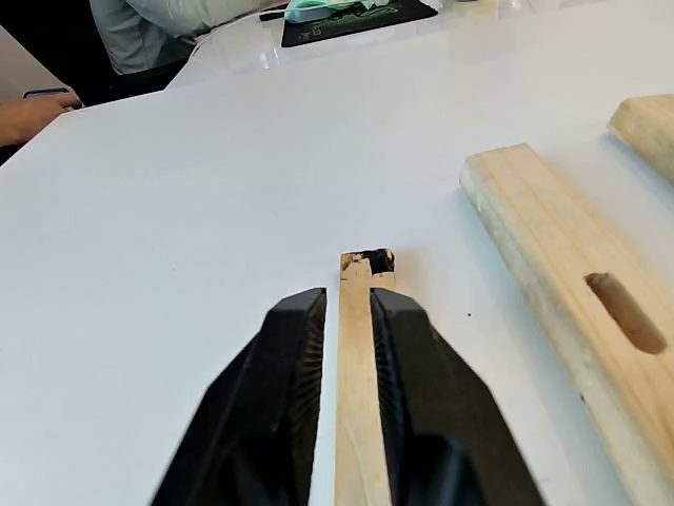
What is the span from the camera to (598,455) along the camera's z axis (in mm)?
91

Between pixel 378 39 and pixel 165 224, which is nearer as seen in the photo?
pixel 165 224

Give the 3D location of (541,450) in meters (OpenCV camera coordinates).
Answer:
(0.058, 0.051, 0.094)

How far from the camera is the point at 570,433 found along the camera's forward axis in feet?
0.315

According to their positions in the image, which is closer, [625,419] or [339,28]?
[625,419]

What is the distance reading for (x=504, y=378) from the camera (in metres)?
0.111

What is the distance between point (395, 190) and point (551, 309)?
0.116m

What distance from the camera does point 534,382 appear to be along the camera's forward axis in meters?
0.109

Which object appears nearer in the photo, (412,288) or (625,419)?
(625,419)

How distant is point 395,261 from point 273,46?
505 millimetres

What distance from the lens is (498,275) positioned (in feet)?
0.461

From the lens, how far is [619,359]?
3.51 inches

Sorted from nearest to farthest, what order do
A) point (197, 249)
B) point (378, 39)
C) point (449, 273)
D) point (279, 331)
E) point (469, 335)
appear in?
point (279, 331)
point (469, 335)
point (449, 273)
point (197, 249)
point (378, 39)

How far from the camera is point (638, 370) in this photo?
0.086m

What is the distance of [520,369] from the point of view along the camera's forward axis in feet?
0.368

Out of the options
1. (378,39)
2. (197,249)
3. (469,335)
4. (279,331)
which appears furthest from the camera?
(378,39)

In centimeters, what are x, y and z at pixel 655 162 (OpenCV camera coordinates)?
(15.8, -5.8, 16.0)

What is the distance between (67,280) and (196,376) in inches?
4.93

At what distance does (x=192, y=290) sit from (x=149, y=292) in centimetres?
2.6

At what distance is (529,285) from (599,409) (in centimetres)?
4.6

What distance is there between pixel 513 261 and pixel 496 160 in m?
0.062

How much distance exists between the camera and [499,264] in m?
0.145

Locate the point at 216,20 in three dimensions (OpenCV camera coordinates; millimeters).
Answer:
(-271, -543, 677)
